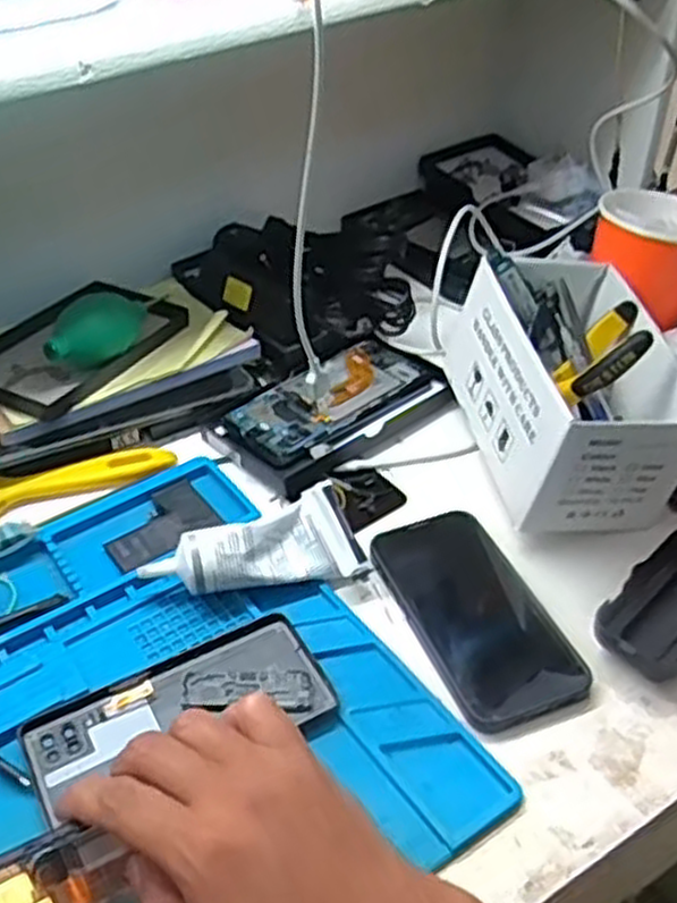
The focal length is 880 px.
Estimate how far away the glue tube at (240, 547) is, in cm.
54.0
